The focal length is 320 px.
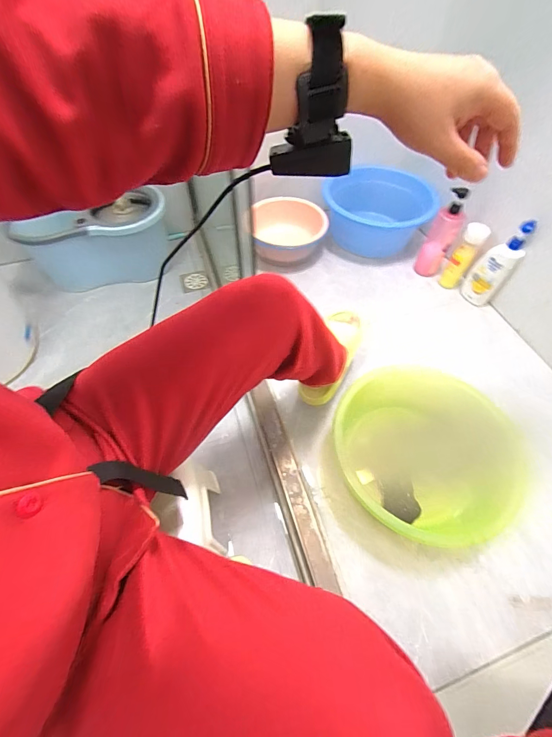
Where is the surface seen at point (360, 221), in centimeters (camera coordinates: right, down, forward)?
(29.5, -51.4, 112.9)

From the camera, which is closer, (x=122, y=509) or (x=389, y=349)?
(x=122, y=509)

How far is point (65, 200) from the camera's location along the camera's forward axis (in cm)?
22.0

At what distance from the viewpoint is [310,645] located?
253 millimetres

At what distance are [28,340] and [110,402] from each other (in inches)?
28.43

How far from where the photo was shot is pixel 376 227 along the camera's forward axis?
1116 millimetres

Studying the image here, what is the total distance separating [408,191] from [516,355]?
2.345 feet

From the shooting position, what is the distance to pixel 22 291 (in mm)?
1054

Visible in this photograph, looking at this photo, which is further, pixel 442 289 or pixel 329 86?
pixel 442 289

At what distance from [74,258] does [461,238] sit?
123.6cm

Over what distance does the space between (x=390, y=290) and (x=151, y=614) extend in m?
1.065

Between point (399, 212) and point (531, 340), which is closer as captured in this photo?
point (531, 340)

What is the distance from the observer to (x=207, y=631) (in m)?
0.256

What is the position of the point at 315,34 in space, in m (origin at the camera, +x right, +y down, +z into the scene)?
(0.024, -0.206, 0.199)

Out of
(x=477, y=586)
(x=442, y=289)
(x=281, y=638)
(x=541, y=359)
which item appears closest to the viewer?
(x=281, y=638)

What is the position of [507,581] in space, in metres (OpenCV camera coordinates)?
(0.461, 0.422, 0.641)

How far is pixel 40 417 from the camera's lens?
0.261 m

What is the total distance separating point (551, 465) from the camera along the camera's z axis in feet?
2.520

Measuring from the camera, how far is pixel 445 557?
662 millimetres

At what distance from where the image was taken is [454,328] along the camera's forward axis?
1001 millimetres

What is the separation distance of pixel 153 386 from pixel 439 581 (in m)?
0.665

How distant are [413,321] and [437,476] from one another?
527 mm

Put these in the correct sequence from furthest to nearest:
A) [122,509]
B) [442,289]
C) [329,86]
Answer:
[442,289]
[122,509]
[329,86]
